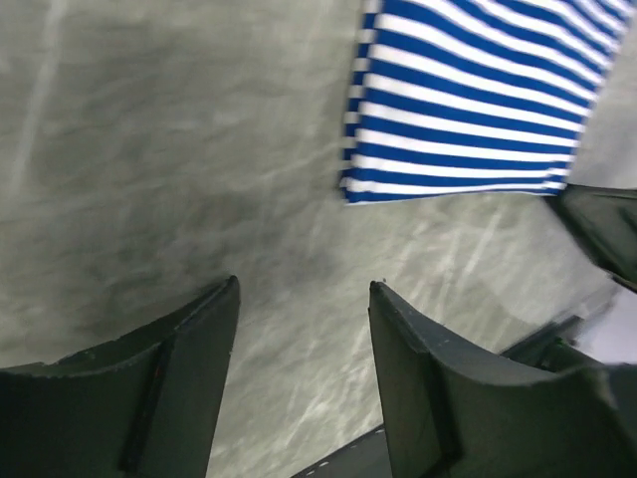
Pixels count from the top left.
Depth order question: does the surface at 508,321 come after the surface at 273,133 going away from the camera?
Yes.

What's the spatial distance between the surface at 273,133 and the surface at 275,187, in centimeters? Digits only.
2.0

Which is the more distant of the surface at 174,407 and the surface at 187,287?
surface at 187,287

